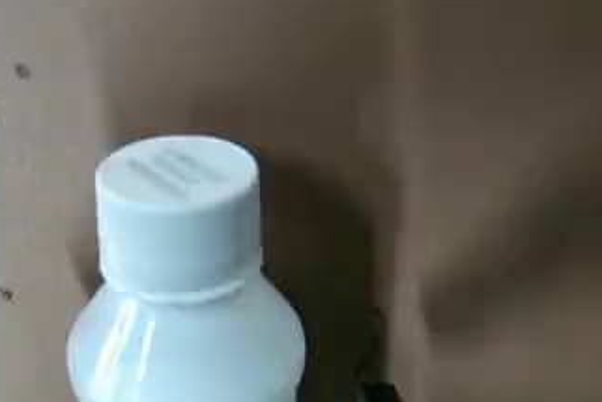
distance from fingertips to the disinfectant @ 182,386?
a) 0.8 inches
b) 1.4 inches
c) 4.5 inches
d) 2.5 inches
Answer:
b)
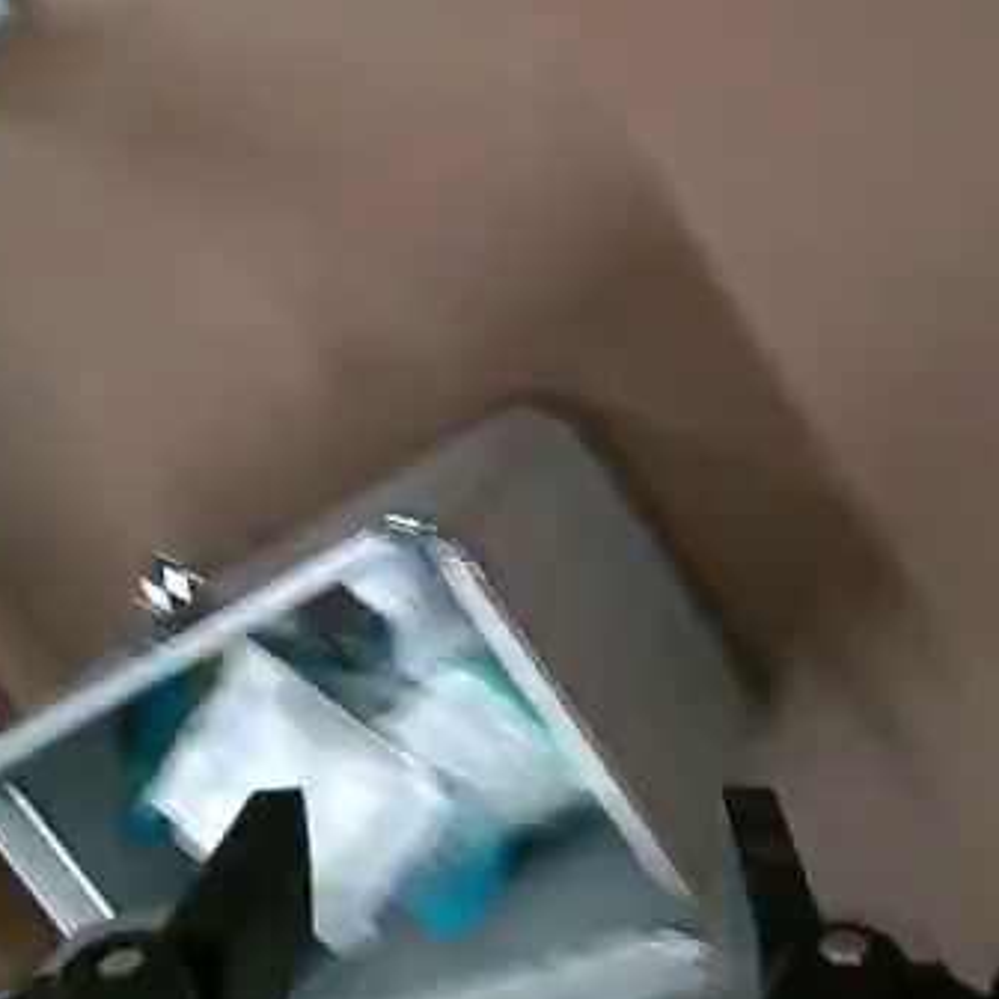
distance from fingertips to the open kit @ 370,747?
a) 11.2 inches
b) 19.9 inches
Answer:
a)
